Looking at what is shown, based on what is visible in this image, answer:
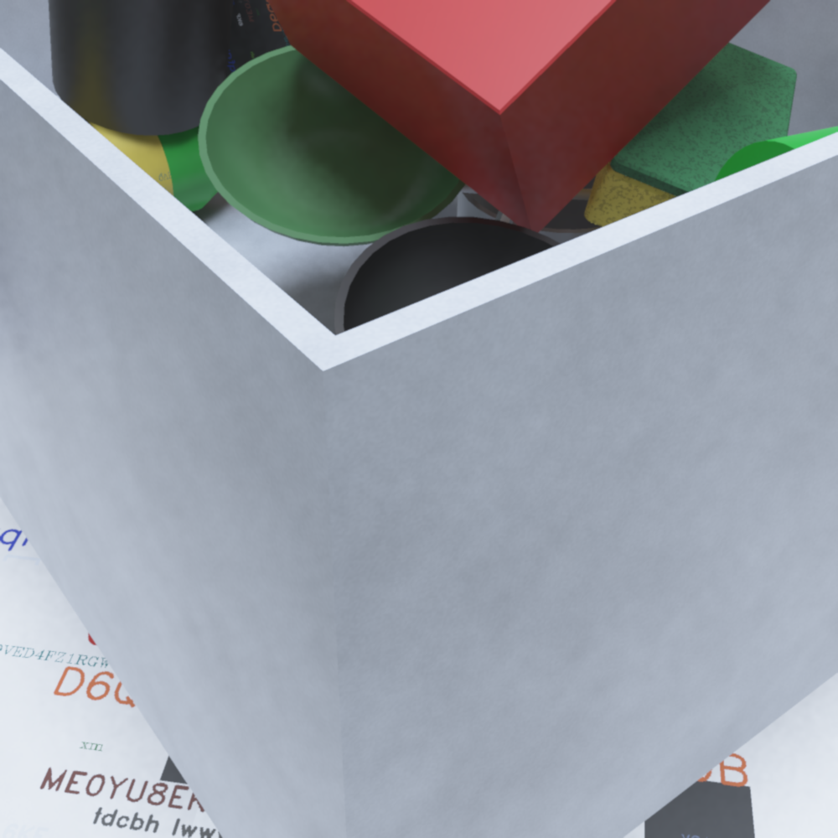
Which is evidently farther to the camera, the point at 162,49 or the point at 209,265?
the point at 162,49

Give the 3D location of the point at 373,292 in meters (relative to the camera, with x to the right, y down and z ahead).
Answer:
(-0.016, -0.044, 0.390)

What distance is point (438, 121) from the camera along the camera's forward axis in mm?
392

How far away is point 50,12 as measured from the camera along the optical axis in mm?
527

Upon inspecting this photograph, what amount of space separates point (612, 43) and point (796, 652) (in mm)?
202

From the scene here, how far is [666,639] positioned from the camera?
0.27m

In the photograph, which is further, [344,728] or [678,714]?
[678,714]

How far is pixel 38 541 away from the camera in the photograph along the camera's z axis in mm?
406

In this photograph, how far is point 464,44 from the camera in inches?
13.78

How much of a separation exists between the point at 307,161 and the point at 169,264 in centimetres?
30.0

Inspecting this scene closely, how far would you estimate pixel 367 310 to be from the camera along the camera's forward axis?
38.7cm

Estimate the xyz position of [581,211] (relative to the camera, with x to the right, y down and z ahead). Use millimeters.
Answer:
(79, -101, 539)

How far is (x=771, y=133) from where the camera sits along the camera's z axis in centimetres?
44.5

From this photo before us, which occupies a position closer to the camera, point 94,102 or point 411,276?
point 411,276

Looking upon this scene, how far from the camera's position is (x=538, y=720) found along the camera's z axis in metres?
0.25

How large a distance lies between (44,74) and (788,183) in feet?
2.07

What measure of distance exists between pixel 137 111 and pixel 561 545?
0.40m
